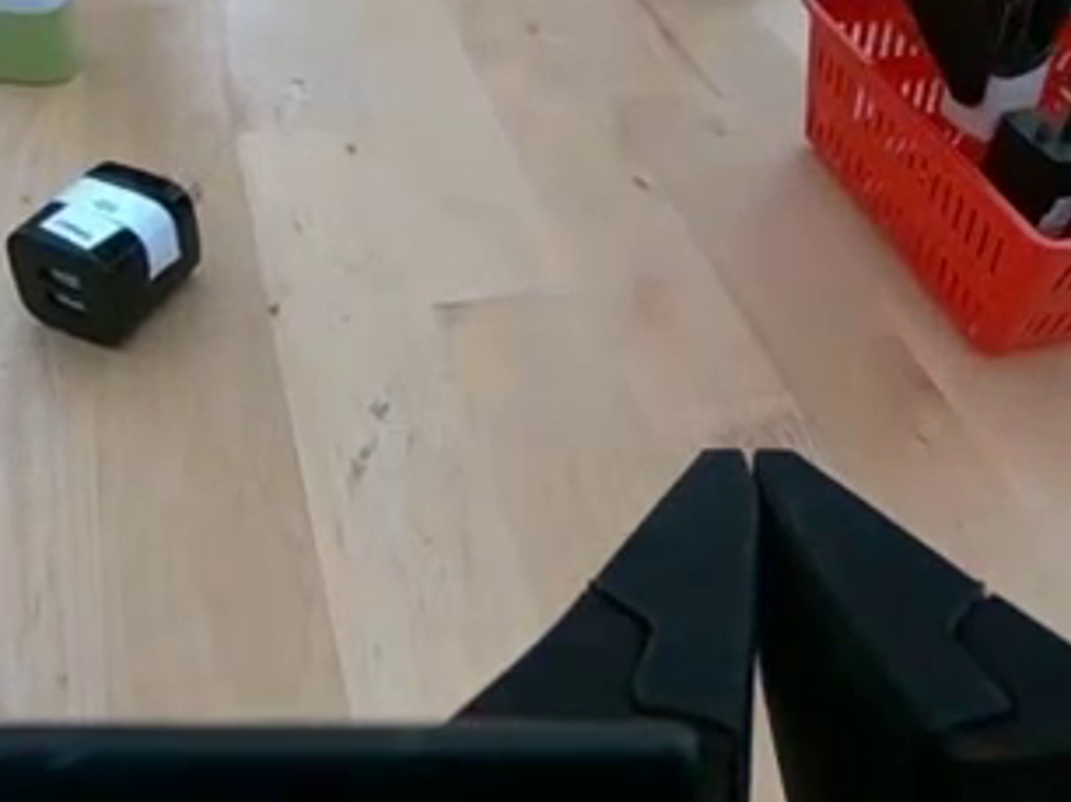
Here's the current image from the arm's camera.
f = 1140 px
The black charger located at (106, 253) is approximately 50 millimetres in width.
